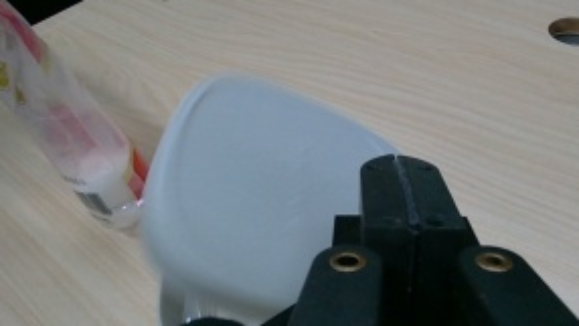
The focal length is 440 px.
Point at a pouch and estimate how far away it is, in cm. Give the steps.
Pixel: (29, 94)
Endpoints: (1, 97), (55, 54)
Apparent size = √((55 − 1)² + (97 − 54)²) = 69 px
Physical size ≈ 3.3 cm
Distance = focal length × physical size / apparent size = 440 × 3.3 / 69 = 21.0 cm
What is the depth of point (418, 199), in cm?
9.1
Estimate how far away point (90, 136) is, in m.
0.24
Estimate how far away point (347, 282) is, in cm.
6.8
